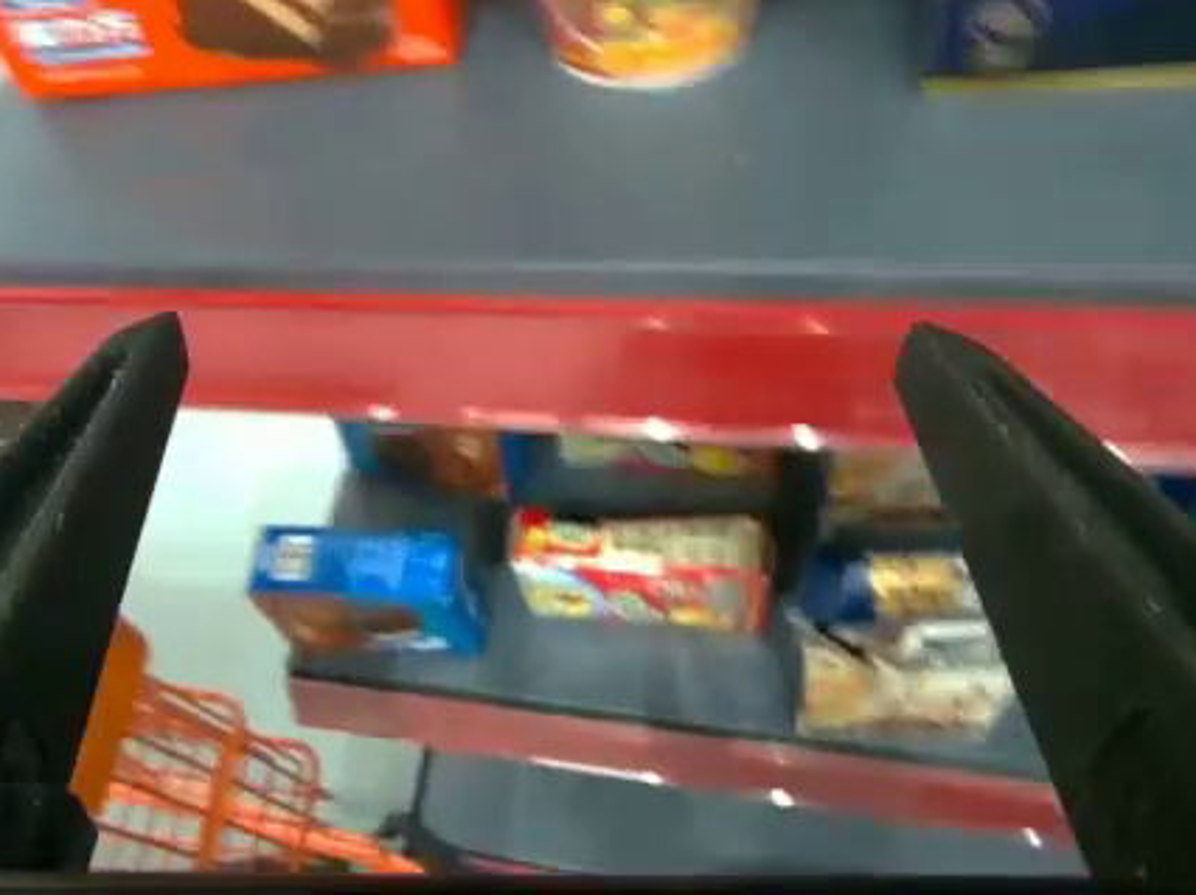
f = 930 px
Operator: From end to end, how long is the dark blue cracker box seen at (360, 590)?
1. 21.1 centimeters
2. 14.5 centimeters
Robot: 2
